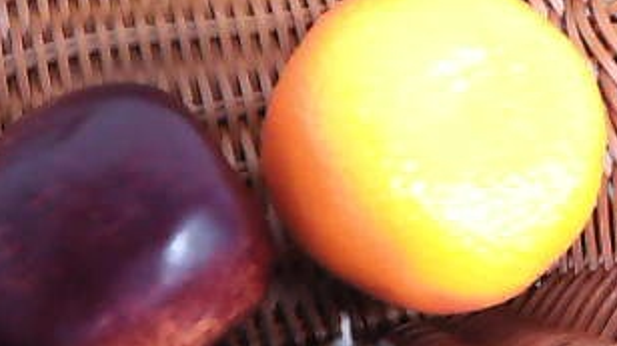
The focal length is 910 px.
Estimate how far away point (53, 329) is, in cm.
16.3
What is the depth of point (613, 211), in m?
0.219
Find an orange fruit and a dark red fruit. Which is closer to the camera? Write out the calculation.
Orange fruit: pixel (433, 135), depth: about 18.4 cm
Dark red fruit: pixel (95, 251), depth: about 16.3 cm
Comparison: 16.3 < 18.4
Answer: dark red fruit
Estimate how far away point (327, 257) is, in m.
0.196
